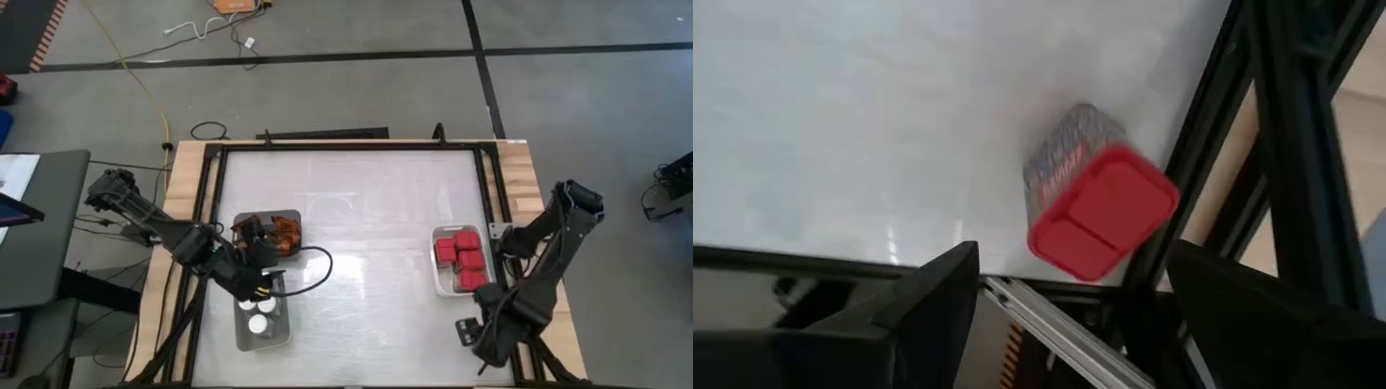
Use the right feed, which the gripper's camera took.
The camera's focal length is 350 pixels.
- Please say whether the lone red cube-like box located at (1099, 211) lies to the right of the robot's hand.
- yes
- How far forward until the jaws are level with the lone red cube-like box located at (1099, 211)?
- 1.8 inches along the approach axis.
